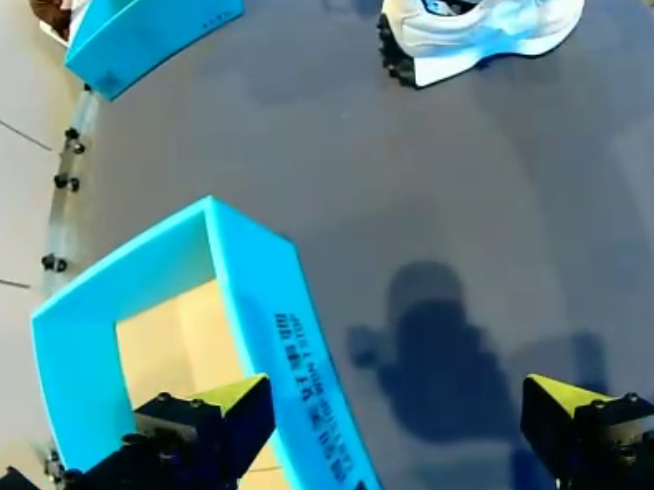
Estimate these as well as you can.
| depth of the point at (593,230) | 27.0 cm. |
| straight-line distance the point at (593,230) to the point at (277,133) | 36.1 cm. |
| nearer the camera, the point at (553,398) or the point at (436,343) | The point at (553,398). |
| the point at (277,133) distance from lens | 39.4 cm. |
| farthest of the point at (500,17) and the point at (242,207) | The point at (242,207). |
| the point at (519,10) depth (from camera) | 26.7 cm. |
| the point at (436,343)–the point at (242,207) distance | 24.9 cm. |
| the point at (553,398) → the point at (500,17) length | 35.2 cm. |
